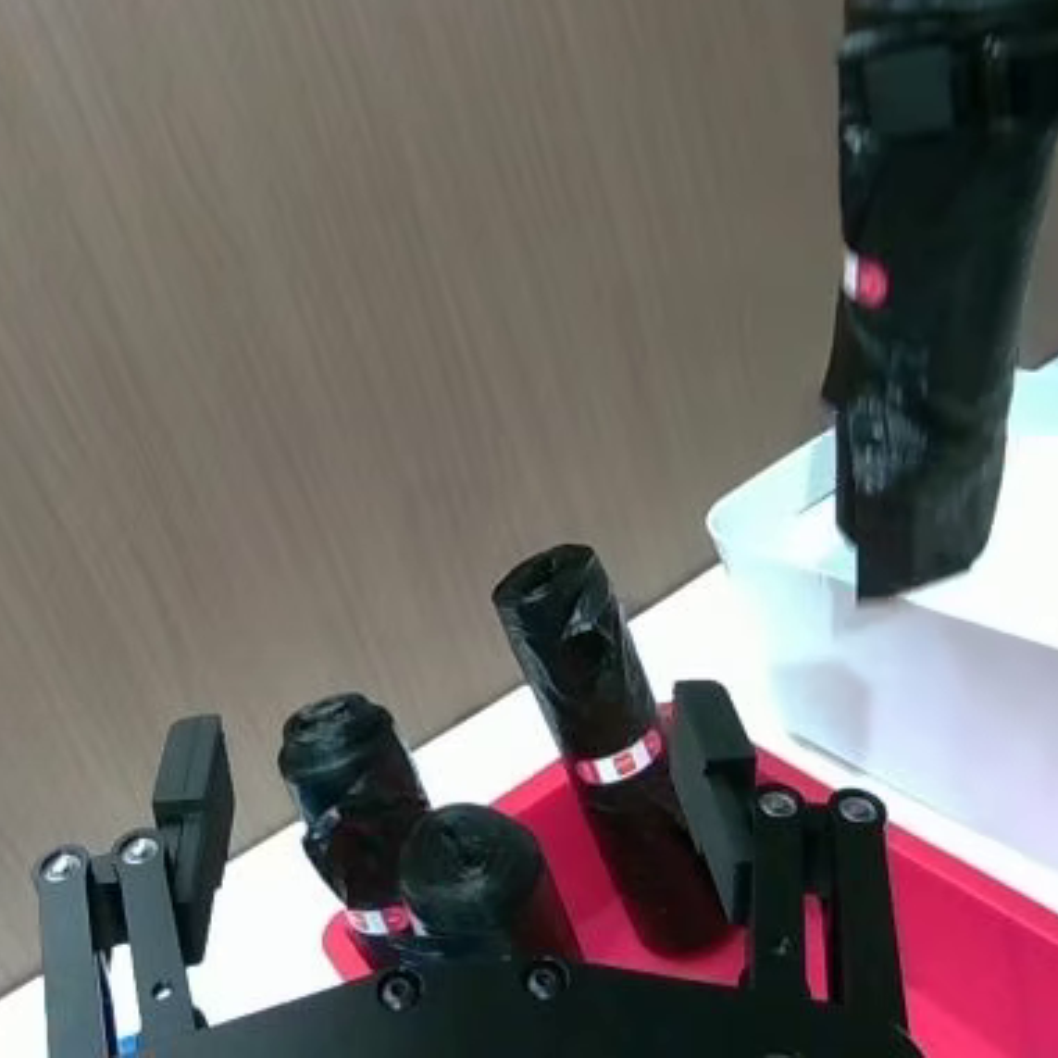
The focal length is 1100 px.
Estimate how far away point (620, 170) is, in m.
0.622
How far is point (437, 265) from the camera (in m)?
0.581
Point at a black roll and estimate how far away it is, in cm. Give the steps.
Location: (556, 606)
Edges: (537, 556), (690, 950)
Apparent span = sqrt((690 - 537)**2 + (950 - 556)**2) = 423 px
True span ~ 16.2 cm
Depth = focal length * true span / apparent span = 1100 * 16.2 / 423 = 42.1 cm
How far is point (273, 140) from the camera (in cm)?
53.4
